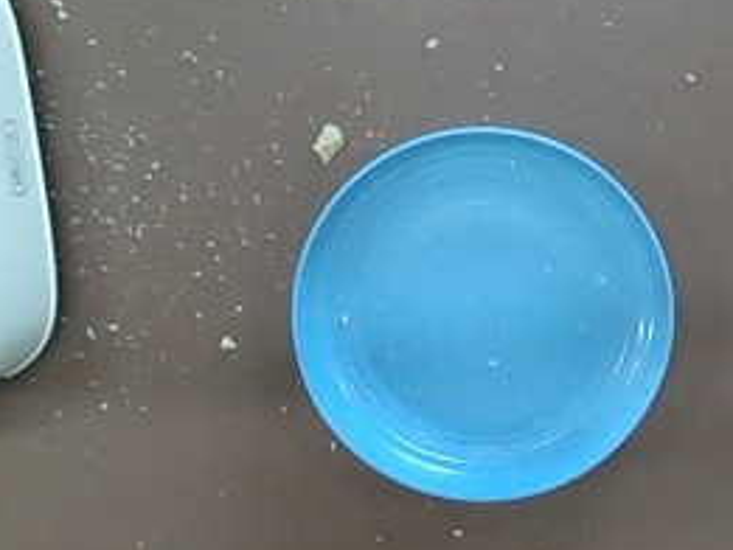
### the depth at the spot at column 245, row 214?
59.5 centimetres

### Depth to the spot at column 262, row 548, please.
62.8 centimetres

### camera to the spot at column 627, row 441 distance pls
59.2 centimetres

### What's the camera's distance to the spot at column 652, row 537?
60.0 centimetres

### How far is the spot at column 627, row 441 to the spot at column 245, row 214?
24.2 centimetres

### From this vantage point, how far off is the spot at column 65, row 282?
61.3 centimetres

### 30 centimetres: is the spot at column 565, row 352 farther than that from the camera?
Yep

